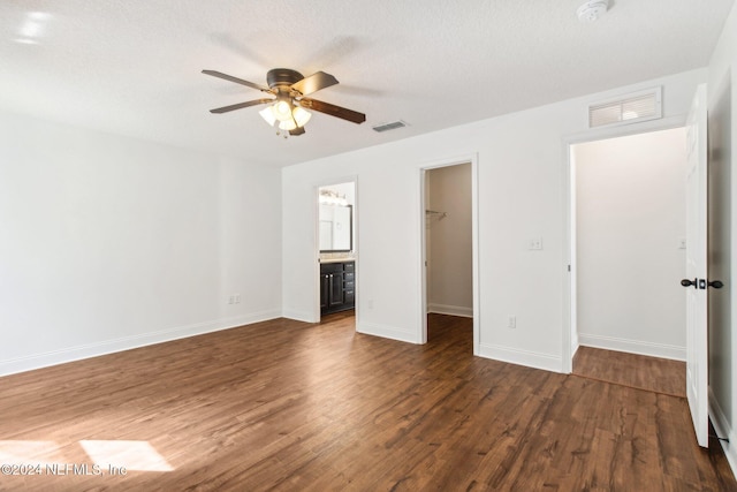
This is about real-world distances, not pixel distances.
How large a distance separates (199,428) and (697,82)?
4.31 metres

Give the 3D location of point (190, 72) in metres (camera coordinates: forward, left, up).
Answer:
(2.53, 1.29, 1.26)

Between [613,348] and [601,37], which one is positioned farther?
[613,348]

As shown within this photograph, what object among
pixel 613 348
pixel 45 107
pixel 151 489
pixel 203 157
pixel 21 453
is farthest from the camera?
pixel 203 157

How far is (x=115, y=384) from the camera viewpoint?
3027 millimetres

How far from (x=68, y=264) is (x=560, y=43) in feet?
15.9

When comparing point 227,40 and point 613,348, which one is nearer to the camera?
point 227,40

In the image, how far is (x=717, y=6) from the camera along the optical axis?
73.0 inches

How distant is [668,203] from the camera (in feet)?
11.6

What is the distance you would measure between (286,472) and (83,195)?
373 cm

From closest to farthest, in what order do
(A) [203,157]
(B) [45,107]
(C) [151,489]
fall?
(C) [151,489]
(B) [45,107]
(A) [203,157]

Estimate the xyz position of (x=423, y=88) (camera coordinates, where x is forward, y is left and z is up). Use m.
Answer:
(2.83, -0.45, 1.29)

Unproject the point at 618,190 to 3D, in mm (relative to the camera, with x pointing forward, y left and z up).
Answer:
(3760, -2709, 598)

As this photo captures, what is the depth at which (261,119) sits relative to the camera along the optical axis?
351 cm

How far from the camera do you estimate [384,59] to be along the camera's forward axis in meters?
2.37

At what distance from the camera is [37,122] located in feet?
11.4

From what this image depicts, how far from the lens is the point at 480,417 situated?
7.77ft

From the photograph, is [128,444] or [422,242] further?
[422,242]

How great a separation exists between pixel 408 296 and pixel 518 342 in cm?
134

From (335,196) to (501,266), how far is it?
4.10m

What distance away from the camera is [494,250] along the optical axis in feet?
11.7

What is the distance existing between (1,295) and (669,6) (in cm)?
554

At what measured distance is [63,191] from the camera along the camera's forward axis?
3.65 m
